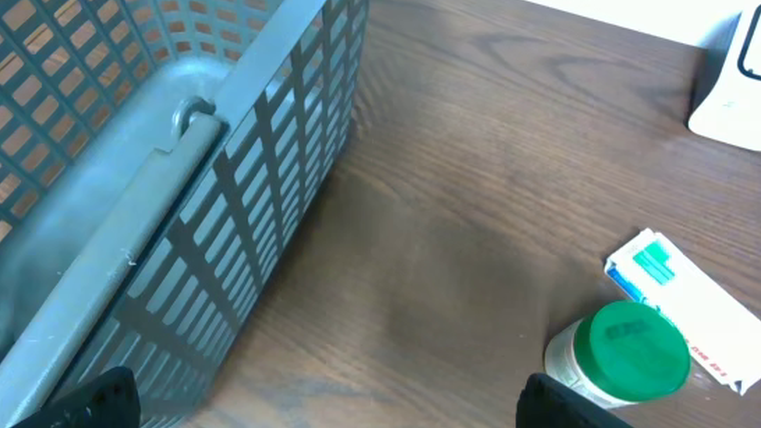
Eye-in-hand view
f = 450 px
<question>Which direction, left or right, aligns the end effector with the green-lidded jar?
A. right
B. left</question>
<answer>A. right</answer>
<question>Along the approach axis only, how far from the fingertips to the green-lidded jar?
A. 164mm
B. 104mm
C. 407mm
D. 258mm</question>
<answer>A. 164mm</answer>
